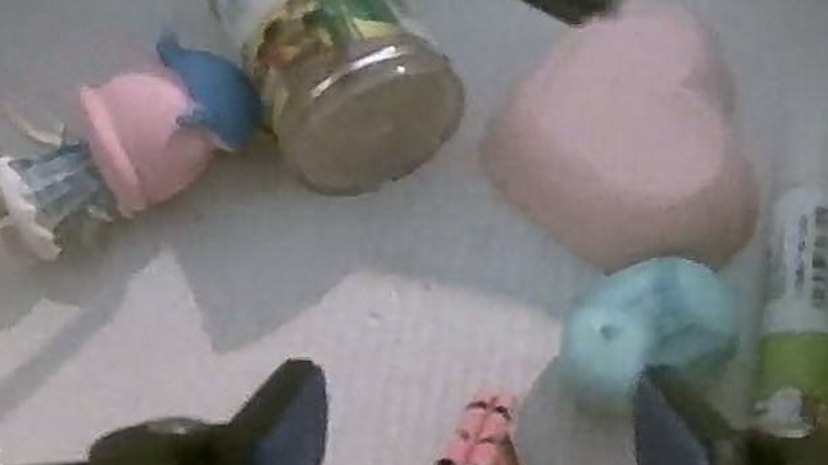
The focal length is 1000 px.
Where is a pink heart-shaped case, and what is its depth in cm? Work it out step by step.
Position in the image: (622, 135)
Endpoints: (493, 185), (732, 118)
Span in pixels = √((732 - 493)² + (185 - 118)²) = 248 px
Actual span ≈ 6.0 cm
Depth = focal length × actual span / span in pixels = 1000 × 6.0 / 248 = 24.2 cm
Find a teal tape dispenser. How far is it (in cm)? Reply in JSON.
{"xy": [649, 332], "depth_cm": 20.3}
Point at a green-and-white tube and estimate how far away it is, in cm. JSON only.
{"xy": [803, 298], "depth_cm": 20.9}
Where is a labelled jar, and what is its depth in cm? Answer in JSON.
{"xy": [328, 42], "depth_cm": 21.9}
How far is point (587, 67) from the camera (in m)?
0.235
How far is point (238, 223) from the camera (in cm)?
24.7
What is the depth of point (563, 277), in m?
0.235
